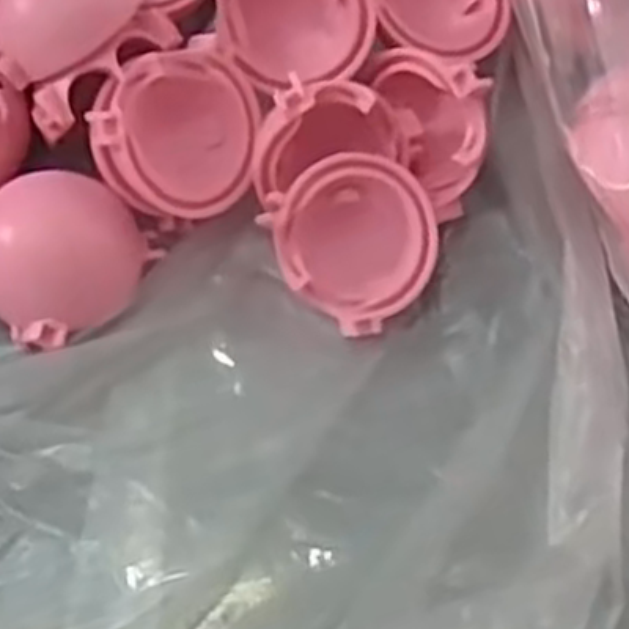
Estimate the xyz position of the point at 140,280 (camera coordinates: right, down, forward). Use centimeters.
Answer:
(-3.2, -0.6, 21.6)

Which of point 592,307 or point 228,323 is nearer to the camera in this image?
point 592,307

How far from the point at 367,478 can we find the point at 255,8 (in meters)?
0.090

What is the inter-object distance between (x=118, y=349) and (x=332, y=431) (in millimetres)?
42

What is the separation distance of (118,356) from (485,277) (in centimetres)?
7.1

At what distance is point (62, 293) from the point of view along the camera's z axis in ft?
0.679

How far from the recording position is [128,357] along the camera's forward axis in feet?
0.702

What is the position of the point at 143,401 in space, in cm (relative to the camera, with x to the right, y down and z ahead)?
(-3.1, 1.6, 21.1)

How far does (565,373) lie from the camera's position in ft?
0.621

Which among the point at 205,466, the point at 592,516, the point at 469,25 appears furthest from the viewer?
the point at 469,25

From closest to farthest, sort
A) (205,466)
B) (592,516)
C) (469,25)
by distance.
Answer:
(592,516) < (205,466) < (469,25)

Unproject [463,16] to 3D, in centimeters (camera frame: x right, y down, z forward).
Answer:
(3.0, -6.0, 23.5)

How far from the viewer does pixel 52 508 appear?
0.199 metres

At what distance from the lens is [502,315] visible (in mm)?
221

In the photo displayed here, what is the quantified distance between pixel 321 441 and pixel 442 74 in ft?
0.226

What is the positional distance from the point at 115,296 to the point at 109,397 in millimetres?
18

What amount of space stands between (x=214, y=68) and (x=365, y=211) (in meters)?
0.038

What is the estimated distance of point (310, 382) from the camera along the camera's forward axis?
0.214m

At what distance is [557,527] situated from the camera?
17.8 centimetres

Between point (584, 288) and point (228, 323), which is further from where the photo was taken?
point (228, 323)

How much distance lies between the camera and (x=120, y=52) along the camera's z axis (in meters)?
0.212

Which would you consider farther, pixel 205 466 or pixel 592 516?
pixel 205 466

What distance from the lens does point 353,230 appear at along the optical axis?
21.6 centimetres
